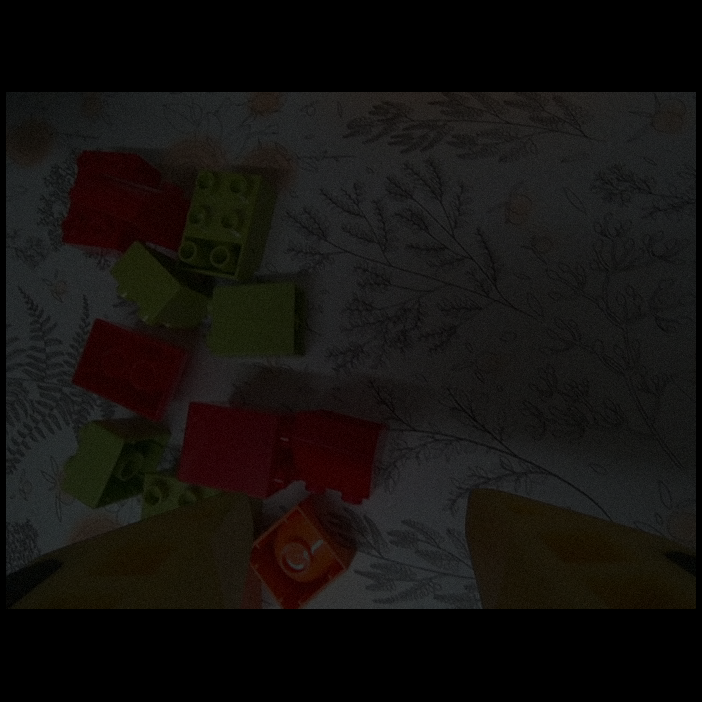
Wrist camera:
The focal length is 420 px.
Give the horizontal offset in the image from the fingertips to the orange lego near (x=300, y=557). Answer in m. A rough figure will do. 0.02 left
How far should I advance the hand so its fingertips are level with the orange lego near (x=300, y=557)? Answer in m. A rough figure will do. 0.05
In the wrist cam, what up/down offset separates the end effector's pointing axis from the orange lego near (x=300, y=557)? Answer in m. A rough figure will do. 0.07 down
